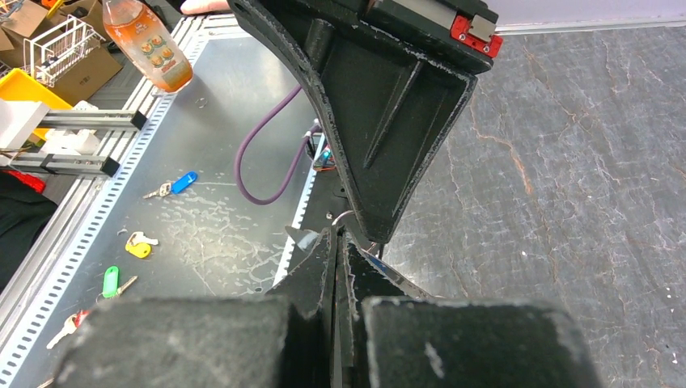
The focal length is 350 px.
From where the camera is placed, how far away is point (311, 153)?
53.9 cm

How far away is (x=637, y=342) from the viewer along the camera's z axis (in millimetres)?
333

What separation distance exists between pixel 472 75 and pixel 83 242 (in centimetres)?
64.9

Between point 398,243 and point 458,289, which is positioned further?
point 398,243

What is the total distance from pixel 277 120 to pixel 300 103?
4.9 cm

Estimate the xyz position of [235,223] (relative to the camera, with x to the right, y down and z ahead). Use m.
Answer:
(-0.154, 0.041, 0.510)

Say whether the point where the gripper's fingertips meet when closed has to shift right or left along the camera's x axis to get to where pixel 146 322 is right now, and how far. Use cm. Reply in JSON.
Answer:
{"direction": "left", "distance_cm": 1.6}

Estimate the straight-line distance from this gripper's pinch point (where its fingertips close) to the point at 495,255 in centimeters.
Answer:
31.5

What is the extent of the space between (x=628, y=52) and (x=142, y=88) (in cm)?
85.9

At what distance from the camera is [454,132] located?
49.6 centimetres

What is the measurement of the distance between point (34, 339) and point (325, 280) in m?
0.63

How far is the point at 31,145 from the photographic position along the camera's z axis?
0.73 m

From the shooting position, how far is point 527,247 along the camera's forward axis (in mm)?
398

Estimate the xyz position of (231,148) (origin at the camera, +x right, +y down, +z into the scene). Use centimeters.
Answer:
(-18.3, -7.8, 58.5)

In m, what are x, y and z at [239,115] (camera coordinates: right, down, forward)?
(-0.182, -0.141, 0.620)

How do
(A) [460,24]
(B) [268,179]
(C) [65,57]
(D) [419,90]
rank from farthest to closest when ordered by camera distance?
1. (C) [65,57]
2. (B) [268,179]
3. (D) [419,90]
4. (A) [460,24]

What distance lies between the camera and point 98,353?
0.03 metres

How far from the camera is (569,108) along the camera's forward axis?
0.47 metres

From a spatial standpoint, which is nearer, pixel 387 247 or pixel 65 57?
pixel 387 247

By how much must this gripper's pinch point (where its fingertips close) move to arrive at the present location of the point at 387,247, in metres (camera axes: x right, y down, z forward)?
(0.060, 0.049, 0.290)

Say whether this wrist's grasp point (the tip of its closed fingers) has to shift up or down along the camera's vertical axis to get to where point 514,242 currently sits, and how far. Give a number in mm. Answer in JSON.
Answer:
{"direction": "down", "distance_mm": 39}

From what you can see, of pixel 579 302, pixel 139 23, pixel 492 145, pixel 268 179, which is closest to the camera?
pixel 579 302

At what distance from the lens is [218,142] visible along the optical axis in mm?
600

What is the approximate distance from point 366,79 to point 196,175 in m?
0.50

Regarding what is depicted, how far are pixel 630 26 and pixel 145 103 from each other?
84.8 cm

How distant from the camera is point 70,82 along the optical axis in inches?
81.30

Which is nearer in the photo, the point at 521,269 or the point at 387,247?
the point at 521,269
